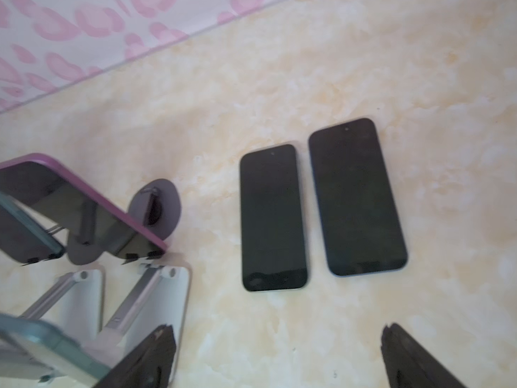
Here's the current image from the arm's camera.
Suppose a detector swapped the horizontal pixel positions of the purple phone at (48, 195) and the blue-edged phone at (356, 195), with x growing rightward. Would the x-value it gives the purple phone at (48, 195) be too large or too small?
too large
If the blue-edged phone at (356, 195) were packed so it is in the same image column as the purple phone at (48, 195), would that mean pushing it right?
no
